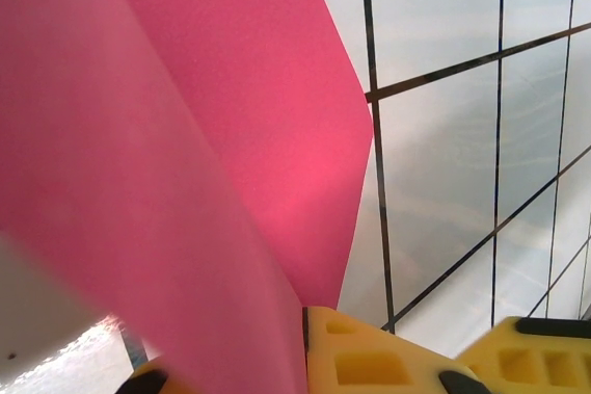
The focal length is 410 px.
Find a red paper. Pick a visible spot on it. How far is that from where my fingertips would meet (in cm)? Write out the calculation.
Where the fingertips would meet: pixel (303, 325), depth: about 9.4 cm
Red paper: pixel (92, 163), depth: about 8.4 cm
Ahead = object depth - fingertip depth = 8.4 - 9.4 = -1.0 cm
Right of the fingertips: about -4.3 cm
Down from the fingertips: about -3.7 cm
Total distance = sqrt(ahead^2 + right^2 + down^2) = sqrt((-1.0)^2 + (-4.3)^2 + (-3.7)^2) = 5.8 cm
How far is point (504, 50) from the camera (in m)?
0.208
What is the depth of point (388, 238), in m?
0.169
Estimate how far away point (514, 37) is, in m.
0.214
